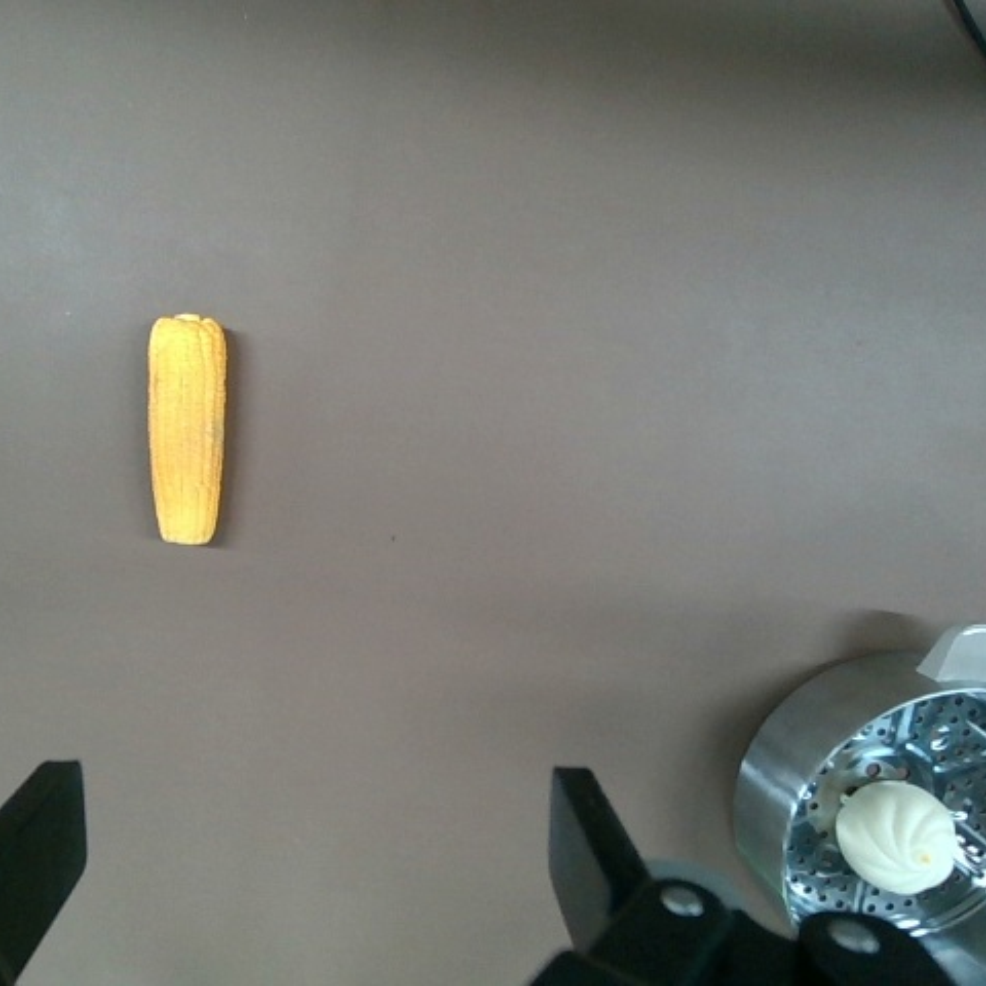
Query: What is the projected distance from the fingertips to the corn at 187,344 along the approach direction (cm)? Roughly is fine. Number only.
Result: 37
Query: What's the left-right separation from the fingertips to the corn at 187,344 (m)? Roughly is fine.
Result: 0.11 to the left
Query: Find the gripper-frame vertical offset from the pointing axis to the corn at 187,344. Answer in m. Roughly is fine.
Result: 0.12 up
